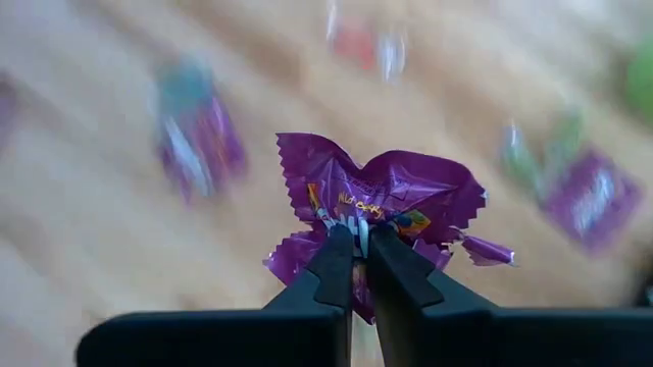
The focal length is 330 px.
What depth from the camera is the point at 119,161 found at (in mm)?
312

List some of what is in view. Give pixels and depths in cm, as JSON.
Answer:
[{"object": "magenta-purple packet", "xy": [383, 199], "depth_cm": 11.6}]

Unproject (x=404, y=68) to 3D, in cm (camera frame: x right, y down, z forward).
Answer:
(7.3, -11.4, 32.7)

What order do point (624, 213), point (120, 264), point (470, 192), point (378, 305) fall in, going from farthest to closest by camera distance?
point (624, 213)
point (120, 264)
point (470, 192)
point (378, 305)

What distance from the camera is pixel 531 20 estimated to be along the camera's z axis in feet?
1.094

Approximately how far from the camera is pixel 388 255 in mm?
82

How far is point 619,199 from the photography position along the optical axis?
332 mm

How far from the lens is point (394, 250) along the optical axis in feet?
0.278

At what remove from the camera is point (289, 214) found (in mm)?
318

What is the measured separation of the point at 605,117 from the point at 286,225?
0.340 m

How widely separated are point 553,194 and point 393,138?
169 millimetres

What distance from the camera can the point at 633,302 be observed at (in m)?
0.334

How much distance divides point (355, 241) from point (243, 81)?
10.48 inches

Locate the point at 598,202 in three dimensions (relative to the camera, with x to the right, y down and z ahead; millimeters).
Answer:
(268, 18, 329)

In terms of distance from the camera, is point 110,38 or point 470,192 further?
point 110,38

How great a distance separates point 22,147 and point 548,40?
20.52 inches

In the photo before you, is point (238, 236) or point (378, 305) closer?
point (378, 305)

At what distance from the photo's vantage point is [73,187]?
309 millimetres
